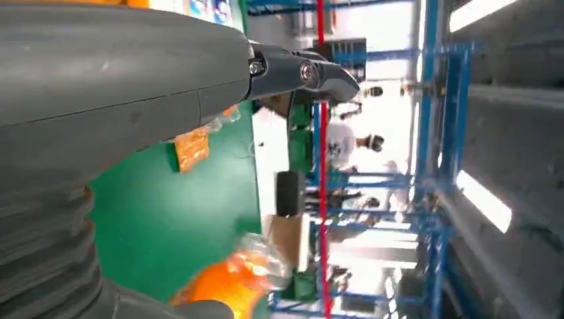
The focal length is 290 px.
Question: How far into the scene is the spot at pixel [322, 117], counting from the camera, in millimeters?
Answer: 2475 millimeters.

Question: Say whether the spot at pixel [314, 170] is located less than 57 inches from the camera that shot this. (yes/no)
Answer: No.

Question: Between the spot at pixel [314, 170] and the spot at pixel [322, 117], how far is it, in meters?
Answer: 0.562 meters.

